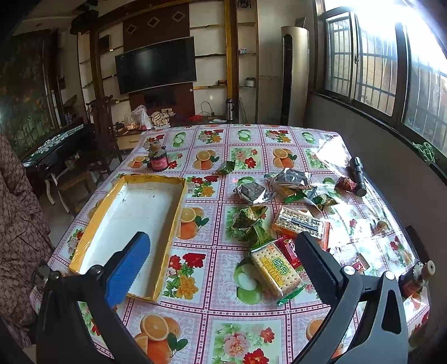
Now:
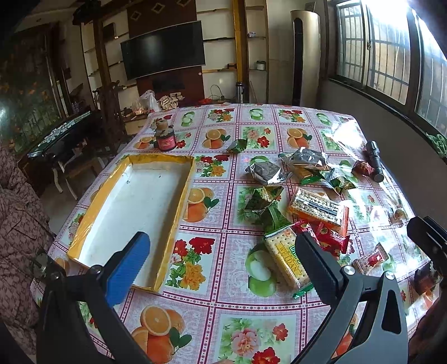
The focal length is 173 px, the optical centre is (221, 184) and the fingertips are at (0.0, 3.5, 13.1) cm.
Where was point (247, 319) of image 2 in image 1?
[236, 324]
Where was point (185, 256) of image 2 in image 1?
[179, 270]
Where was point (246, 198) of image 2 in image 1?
[234, 217]
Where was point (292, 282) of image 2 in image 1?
[276, 291]
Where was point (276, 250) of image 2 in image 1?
[261, 263]
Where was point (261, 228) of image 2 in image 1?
[247, 244]
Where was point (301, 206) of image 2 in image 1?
[284, 224]
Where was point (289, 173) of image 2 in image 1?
[273, 193]
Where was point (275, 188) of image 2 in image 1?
[260, 207]
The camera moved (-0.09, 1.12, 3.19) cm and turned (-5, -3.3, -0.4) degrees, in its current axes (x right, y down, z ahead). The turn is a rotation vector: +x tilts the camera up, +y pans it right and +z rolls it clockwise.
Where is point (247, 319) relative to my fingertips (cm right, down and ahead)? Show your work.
Match in image 1: (236, 324)
Lens distortion: too large to triangulate
Depth by eye ~ 16.6 cm
Right of the camera ~ 3.2 cm
Down from the camera ~ 16.8 cm
From the fingertips = (right, down, depth) - fingertips = (3.2, 16.8, 16.6) - (0.0, 3.5, 13.1) = (3.2, 13.3, 3.5) cm
Between the fingers? no
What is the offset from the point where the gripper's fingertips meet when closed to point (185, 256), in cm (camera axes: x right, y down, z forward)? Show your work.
Match in image 1: (179, 270)
Lens distortion: too large to triangulate
Depth by eye ~ 24.1 cm
Right of the camera ~ -5.5 cm
Down from the camera ~ 10.8 cm
From the fingertips = (right, down, depth) - fingertips = (-5.5, 10.8, 24.1) - (0.0, 3.5, 13.1) = (-5.5, 7.3, 11.0) cm
Between the fingers? no
